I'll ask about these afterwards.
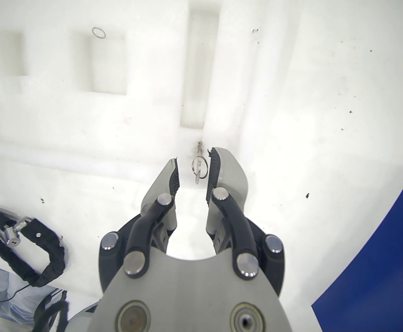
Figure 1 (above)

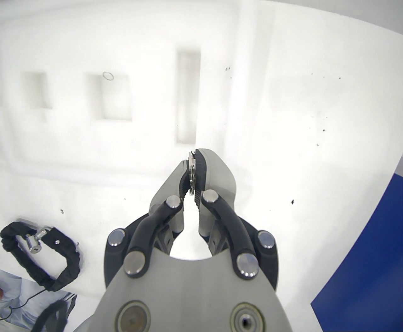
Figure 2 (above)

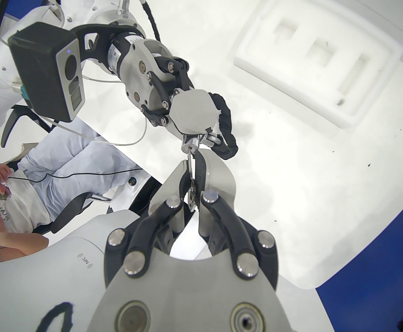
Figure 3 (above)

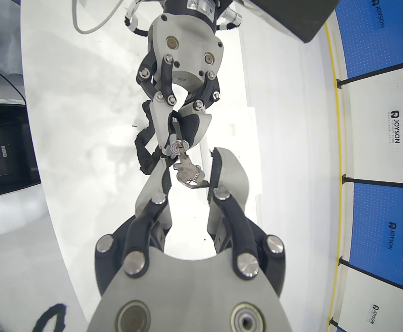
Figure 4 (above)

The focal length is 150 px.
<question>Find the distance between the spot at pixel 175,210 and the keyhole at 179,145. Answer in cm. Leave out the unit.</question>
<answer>33.1</answer>
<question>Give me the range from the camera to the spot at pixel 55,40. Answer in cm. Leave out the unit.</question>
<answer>29.6</answer>
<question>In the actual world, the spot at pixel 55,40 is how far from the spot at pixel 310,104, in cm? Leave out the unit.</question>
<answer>228.9</answer>
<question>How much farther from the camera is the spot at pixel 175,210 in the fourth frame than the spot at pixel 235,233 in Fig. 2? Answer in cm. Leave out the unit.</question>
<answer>36.7</answer>
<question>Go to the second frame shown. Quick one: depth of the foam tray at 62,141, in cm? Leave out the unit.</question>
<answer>17.6</answer>
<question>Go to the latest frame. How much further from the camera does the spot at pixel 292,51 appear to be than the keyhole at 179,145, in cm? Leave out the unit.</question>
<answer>143.2</answer>
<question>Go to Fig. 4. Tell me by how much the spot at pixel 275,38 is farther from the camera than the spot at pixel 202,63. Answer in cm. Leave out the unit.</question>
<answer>132.1</answer>
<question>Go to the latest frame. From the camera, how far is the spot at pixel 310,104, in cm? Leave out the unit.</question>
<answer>174.4</answer>
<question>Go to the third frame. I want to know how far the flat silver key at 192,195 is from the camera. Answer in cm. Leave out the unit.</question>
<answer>12.0</answer>
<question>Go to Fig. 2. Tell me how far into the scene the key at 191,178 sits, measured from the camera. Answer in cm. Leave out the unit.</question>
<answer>11.7</answer>
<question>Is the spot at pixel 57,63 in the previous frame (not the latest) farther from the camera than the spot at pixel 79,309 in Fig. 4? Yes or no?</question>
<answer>no</answer>
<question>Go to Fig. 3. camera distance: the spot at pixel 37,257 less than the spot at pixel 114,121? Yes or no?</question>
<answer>yes</answer>
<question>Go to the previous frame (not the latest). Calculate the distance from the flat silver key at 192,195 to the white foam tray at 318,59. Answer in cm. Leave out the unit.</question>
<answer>40.1</answer>
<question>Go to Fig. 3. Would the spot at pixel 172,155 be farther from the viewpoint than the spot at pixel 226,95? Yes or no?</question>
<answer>yes</answer>
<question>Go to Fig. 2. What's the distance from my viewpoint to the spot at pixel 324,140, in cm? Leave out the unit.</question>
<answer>18.7</answer>
